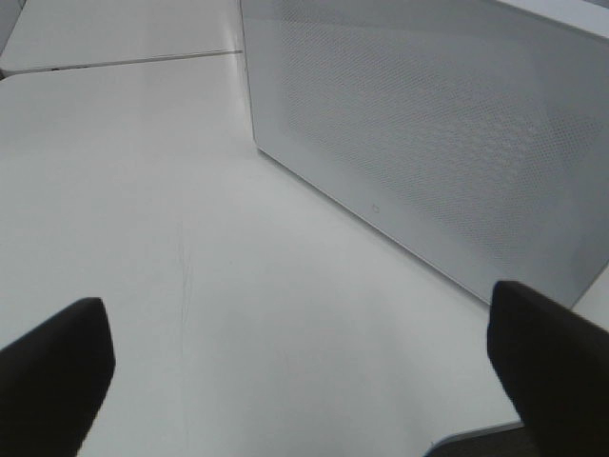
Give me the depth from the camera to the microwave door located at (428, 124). Approx. 0.342m.
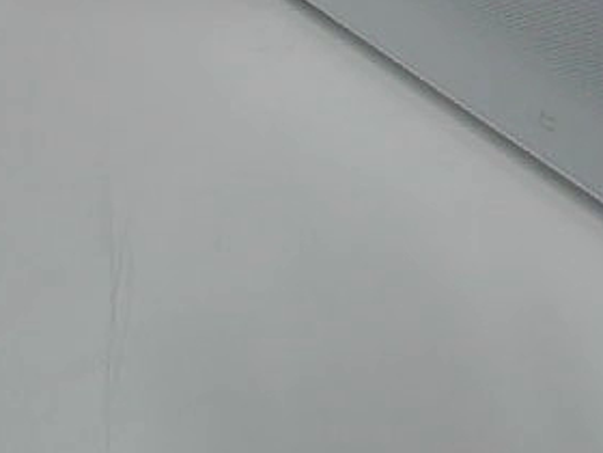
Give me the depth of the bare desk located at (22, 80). Approx. 0.522m.
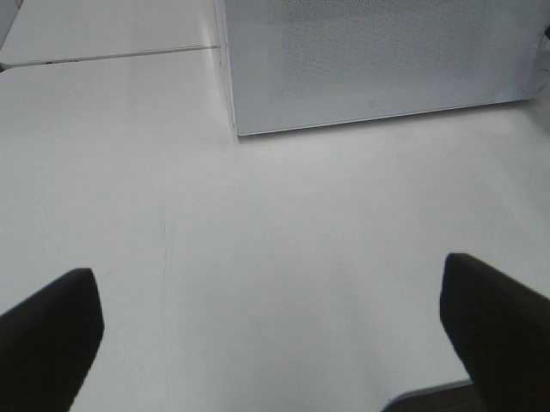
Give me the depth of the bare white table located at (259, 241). Approx. 0.443m.
